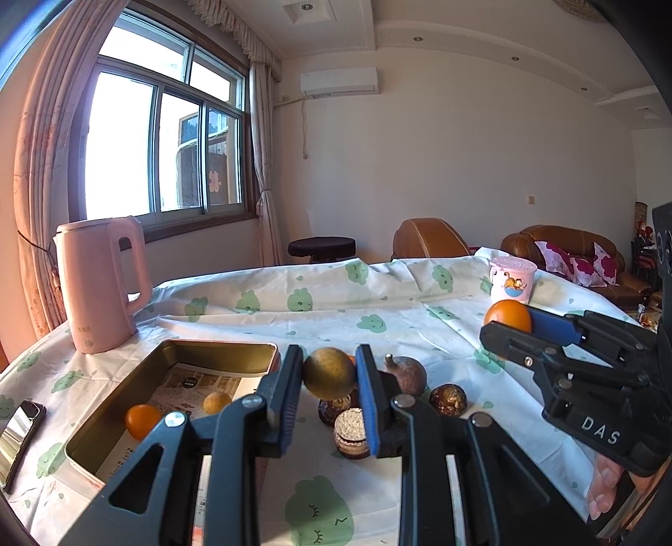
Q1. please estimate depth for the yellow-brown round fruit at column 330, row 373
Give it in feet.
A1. Close to 0.4 feet.

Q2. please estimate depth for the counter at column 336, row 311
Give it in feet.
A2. Close to 1.4 feet.

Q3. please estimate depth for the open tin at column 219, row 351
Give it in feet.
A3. Close to 0.9 feet.

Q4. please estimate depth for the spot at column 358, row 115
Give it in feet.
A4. Close to 7.1 feet.

